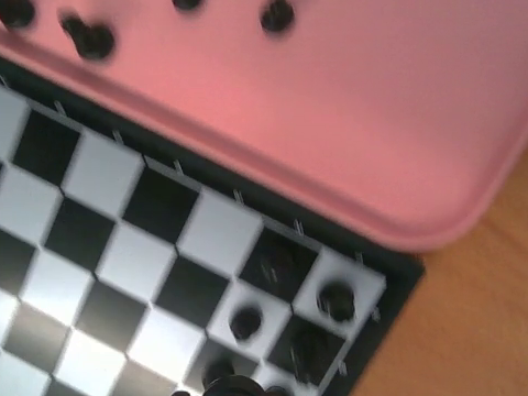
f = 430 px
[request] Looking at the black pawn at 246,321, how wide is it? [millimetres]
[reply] 18
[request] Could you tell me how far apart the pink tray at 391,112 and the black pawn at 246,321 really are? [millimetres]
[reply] 121
